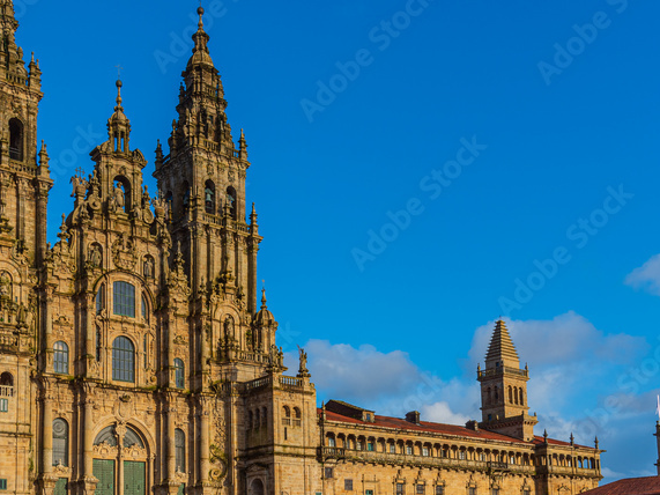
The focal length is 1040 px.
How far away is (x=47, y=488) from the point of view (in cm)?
6913

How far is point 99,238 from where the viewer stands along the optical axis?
78.6 meters

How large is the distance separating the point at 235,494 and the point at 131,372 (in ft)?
40.8

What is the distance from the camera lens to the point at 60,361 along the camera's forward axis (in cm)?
7385

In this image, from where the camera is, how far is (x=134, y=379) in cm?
7769

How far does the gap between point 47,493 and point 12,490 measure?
5.53m

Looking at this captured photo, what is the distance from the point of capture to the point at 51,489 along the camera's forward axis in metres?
69.3

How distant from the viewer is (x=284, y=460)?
7871 cm

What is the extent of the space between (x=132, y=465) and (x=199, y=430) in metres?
5.85

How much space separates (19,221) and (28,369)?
43.5ft

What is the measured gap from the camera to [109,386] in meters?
75.0

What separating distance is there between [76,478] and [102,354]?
363 inches

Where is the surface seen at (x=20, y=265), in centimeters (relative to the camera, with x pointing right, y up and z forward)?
(-2196, -128, 7280)

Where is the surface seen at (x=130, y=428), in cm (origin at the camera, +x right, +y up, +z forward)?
(-1481, -1339, 7646)

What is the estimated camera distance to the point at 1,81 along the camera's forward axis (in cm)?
7836

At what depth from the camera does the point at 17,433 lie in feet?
213

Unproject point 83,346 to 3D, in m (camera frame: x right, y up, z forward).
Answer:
(-17.74, -7.12, 74.22)

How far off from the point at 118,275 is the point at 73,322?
530cm
